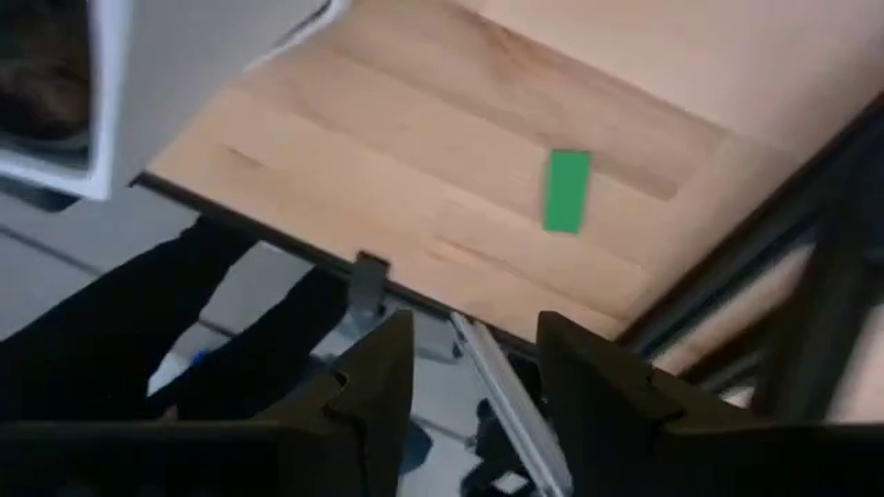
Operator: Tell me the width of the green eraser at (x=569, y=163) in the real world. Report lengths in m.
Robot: 0.021 m.
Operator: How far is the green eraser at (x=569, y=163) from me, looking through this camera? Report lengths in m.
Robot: 0.231 m.
